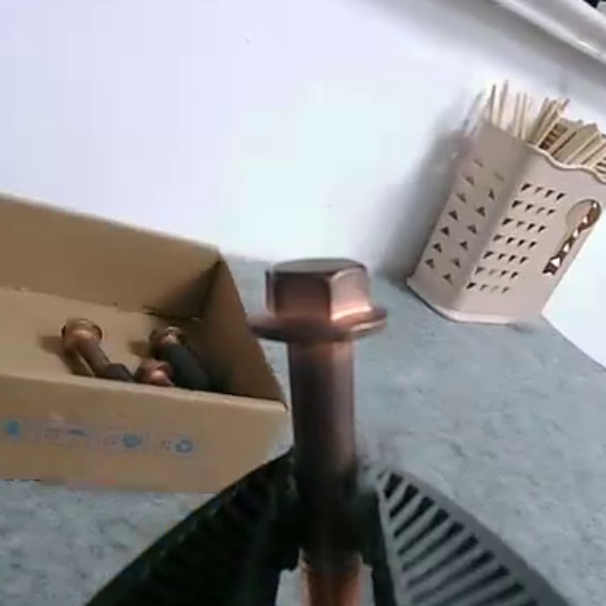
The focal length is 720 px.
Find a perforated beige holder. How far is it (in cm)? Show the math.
Pixel: (515, 228)
Opposite edges: (474, 320), (548, 156)
Size in pixels = √((548 − 474)² + (320 − 156)²) = 180 px
Actual size ≈ 15.2 cm
Depth = focal length × actual size / size in pixels = 720 × 15.2 / 180 = 60.8 cm
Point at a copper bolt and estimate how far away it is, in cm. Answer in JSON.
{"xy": [318, 492], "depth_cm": 11.4}
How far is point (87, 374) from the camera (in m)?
0.353
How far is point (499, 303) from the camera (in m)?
0.660
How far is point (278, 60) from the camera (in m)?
0.487
